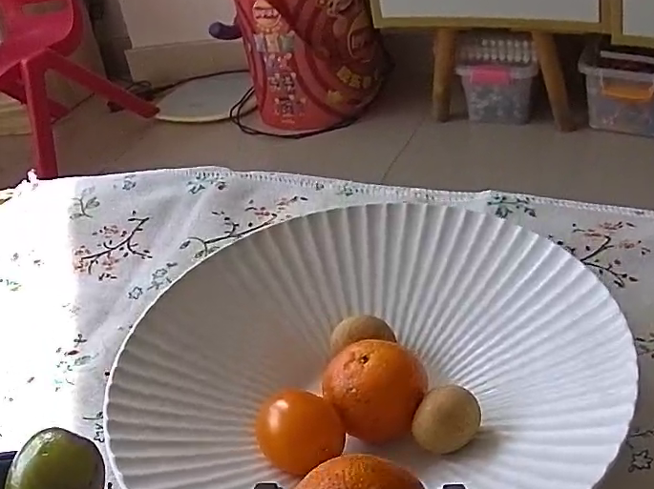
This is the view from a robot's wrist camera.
To land on the small brown fruit at (447, 421), should the white plate at (499, 310) move up or down on screen?
a) up
b) down
Answer: b
right or left: to end up in the horizontal centre of the frame, which way does the small brown fruit at (447, 421) move?
a) right
b) left
Answer: b
Can you confirm whether the small brown fruit at (447, 421) is wider than 2 inches?
a) No
b) Yes
Answer: a
which way would the white plate at (499, 310) have to go, left or right, to be in the middle of the frame horizontally?
a) left
b) right
Answer: a
